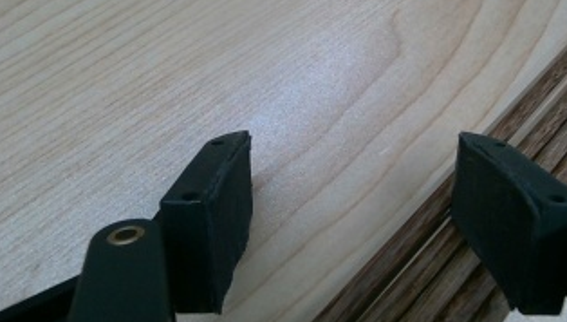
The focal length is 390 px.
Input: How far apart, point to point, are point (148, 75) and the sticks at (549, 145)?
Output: roughly 12.4 cm
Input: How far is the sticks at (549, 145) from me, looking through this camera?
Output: roughly 11.1 cm
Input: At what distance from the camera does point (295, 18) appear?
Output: roughly 13.2 cm
